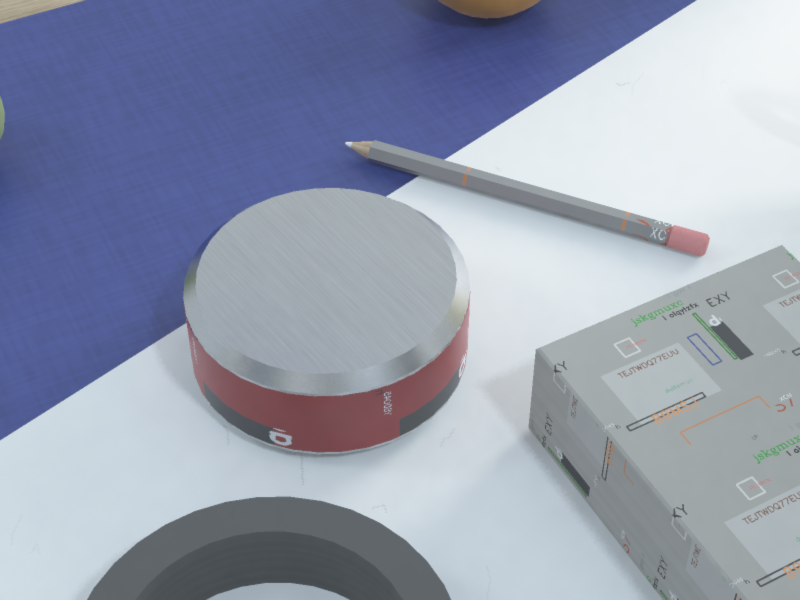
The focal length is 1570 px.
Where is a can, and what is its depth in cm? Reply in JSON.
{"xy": [328, 320], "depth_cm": 44.9}
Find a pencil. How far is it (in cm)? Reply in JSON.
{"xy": [535, 197], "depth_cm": 52.8}
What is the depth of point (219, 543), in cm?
41.1
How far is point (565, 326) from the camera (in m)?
0.495
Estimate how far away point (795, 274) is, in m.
0.460
